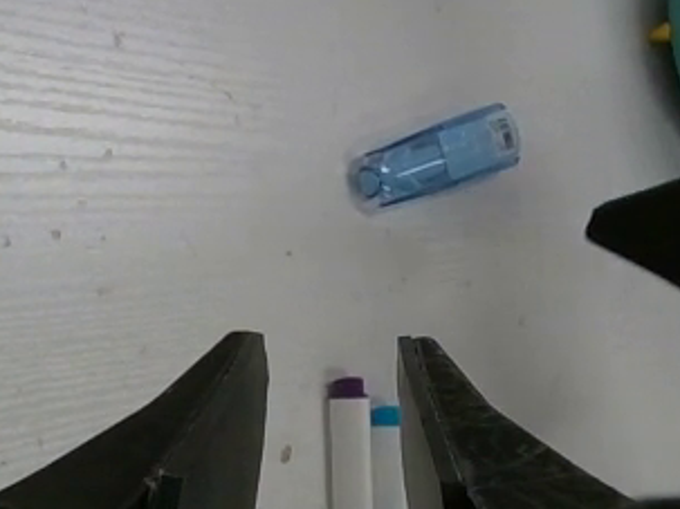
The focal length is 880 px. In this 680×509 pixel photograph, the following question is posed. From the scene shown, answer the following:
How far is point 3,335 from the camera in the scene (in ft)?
0.75

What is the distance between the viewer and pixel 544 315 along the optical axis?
1.224ft

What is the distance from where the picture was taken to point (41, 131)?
241 millimetres

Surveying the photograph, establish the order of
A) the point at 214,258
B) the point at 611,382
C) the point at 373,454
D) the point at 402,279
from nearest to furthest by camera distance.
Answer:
1. the point at 214,258
2. the point at 373,454
3. the point at 402,279
4. the point at 611,382

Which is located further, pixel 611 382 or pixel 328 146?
pixel 611 382

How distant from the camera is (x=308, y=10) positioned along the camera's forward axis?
1.017 ft

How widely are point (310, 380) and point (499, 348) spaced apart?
0.317 ft

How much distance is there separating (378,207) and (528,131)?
10.2cm

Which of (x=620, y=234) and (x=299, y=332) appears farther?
(x=620, y=234)

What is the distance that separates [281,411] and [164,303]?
0.05 m

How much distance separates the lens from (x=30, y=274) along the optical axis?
0.23 m

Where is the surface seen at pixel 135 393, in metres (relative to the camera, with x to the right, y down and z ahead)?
(-0.057, 0.039, 0.249)

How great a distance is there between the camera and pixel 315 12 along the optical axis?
1.022 feet

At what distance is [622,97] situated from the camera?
0.44 metres

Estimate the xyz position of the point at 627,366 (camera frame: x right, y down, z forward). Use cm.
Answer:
(13.5, 5.3, 40.9)

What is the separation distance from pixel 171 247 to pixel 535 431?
0.18 meters

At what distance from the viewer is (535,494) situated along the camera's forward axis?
7.8 centimetres

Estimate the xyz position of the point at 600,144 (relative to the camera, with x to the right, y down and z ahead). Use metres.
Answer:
(0.125, -0.053, 0.417)

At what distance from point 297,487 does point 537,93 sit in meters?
0.21

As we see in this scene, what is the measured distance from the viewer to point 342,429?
0.29 metres

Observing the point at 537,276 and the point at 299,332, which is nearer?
the point at 299,332

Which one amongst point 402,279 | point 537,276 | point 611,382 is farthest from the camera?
point 611,382
